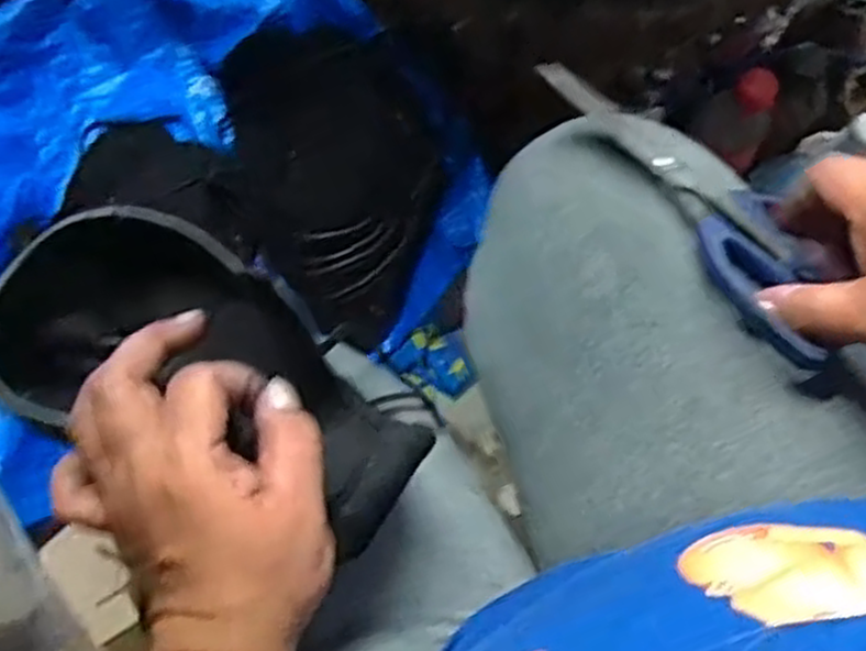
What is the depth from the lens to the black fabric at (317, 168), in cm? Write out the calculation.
Edges: (288, 28), (367, 349)
Actual span across the line of sight ≈ 30.2 cm
Span in the image = √((367 − 288)² + (349 − 28)²) = 331 px
Focal length ≈ 850 px
Depth = focal length × actual span ÷ span in the image = 850 × 30.2 ÷ 331 = 77.6 cm
